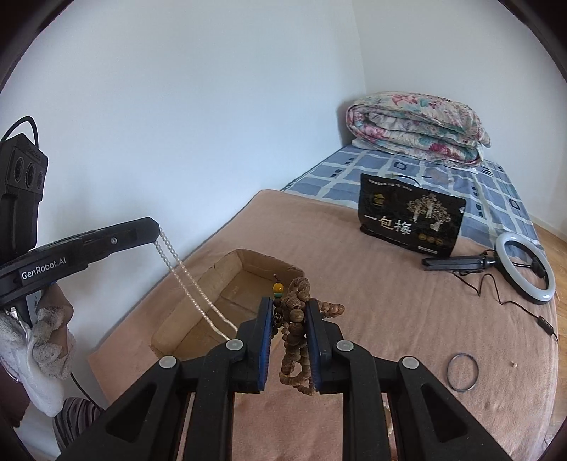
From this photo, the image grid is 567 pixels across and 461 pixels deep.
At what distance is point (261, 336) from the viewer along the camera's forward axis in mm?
85

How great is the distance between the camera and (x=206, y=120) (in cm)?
45.9

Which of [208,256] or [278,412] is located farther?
[208,256]

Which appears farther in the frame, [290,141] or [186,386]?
[290,141]

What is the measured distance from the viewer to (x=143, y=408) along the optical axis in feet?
0.147

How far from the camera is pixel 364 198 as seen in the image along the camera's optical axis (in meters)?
0.451

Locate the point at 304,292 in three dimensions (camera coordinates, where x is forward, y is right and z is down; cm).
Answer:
(12.5, 1.1, 2.7)

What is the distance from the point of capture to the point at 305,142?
0.814 m

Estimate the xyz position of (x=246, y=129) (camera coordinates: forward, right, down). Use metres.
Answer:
(0.571, -0.115, -0.344)

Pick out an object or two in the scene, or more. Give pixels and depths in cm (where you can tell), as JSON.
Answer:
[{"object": "folded floral quilt", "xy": [418, 127], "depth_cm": 76.4}, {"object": "thin black ring", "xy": [462, 372]}, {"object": "tan blanket", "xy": [408, 319], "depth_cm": 32.0}, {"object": "black snack bag", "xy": [411, 221], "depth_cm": 39.9}, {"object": "white pearl necklace", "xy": [188, 280]}, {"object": "ring light", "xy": [526, 269]}]

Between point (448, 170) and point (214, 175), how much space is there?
973 mm

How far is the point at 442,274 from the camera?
369 millimetres

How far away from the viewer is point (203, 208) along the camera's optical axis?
0.552 metres

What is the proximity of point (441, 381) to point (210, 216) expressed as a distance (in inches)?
25.25

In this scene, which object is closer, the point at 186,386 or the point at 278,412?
the point at 186,386

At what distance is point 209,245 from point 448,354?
1.906 ft

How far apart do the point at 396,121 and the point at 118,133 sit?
1.066 meters

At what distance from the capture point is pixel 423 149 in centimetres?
81.0
